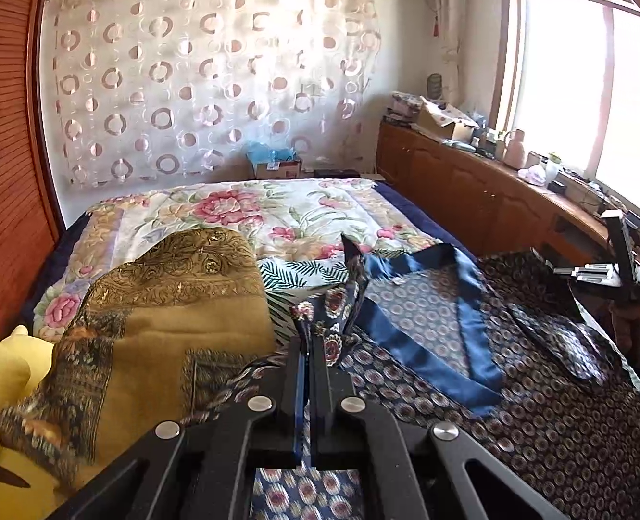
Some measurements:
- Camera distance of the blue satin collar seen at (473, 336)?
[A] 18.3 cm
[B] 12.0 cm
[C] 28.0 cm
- C
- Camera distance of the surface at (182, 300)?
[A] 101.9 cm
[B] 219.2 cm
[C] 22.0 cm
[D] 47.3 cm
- C
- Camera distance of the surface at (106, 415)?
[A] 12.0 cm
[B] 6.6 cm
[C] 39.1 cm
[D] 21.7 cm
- A
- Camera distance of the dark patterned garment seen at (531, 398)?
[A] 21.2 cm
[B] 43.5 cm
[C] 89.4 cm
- A
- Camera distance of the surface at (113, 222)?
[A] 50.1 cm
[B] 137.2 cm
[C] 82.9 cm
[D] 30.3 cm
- C
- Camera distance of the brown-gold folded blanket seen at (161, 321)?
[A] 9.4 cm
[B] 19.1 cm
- B
